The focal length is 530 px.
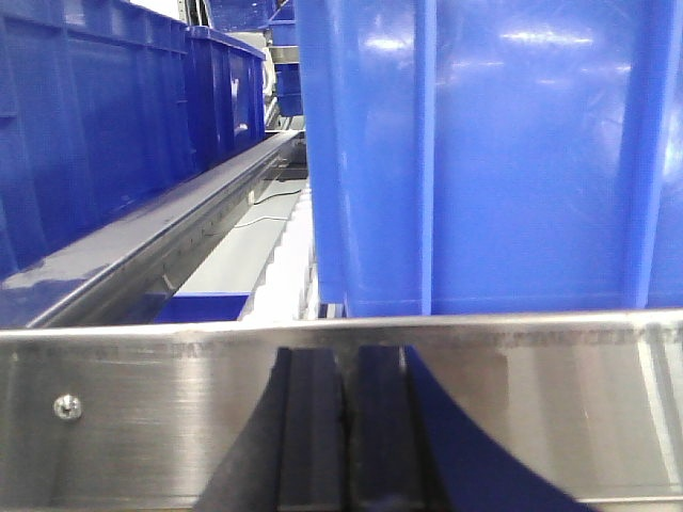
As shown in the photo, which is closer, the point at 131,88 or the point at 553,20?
the point at 553,20

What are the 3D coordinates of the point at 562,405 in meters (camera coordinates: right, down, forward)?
(0.082, 0.061, 0.193)

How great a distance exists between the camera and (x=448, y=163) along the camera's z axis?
18.5 cm

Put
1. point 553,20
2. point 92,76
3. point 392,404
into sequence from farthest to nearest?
point 92,76 → point 553,20 → point 392,404

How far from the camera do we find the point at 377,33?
0.170 meters

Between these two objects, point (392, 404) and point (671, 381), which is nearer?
point (392, 404)

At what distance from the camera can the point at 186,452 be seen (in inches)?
7.47

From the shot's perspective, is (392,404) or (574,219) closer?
(392,404)

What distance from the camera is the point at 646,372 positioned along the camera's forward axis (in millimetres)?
195

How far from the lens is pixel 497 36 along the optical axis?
0.168 meters

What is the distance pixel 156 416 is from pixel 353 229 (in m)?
0.098

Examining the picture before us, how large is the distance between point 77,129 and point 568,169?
0.946 ft

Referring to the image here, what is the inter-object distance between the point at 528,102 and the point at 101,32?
310 mm

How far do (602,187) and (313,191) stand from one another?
105mm

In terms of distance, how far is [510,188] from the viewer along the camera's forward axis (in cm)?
18.9

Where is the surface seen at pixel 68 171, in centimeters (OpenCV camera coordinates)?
(-16.5, -4.2, 32.1)

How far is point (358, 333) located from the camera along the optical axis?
19.9cm

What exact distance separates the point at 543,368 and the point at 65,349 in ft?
0.573

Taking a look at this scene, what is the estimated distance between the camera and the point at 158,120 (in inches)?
18.95

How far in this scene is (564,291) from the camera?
203mm

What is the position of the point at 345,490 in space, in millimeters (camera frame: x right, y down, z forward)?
(1, 34, 71)

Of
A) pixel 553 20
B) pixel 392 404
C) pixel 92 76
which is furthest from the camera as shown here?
pixel 92 76

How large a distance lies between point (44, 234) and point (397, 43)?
230 mm
